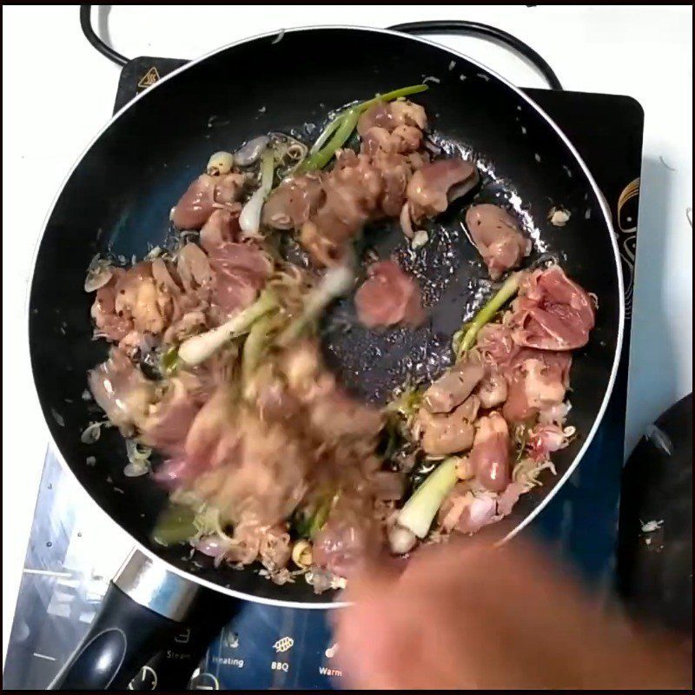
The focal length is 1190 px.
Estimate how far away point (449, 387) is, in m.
0.573
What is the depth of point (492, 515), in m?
0.554
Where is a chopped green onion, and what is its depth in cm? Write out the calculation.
Location: (347, 128)
Edge pixels: (297, 169), (426, 84)
Size in pixels = √((426 - 297)² + (169 - 84)²) = 154 px
Physical size ≈ 7.9 cm
Distance = focal length · physical size / size in pixels = 1190 · 7.9 / 154 = 61.0 cm
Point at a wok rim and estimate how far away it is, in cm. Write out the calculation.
Location: (277, 37)
Edge pixels: (77, 480), (559, 129)
Size in pixels = √((559 - 77)² + (480 - 129)²) = 596 px
Physical size ≈ 27.6 cm
Distance = focal length · physical size / size in pixels = 1190 · 27.6 / 596 = 55.1 cm
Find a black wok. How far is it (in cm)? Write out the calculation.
Location: (290, 101)
Edge pixels: (29, 340), (572, 153)
Size in pixels = √((572 - 29)² + (340 - 153)²) = 574 px
Physical size ≈ 28.7 cm
Distance = focal length · physical size / size in pixels = 1190 · 28.7 / 574 = 59.5 cm
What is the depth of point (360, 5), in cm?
64.4
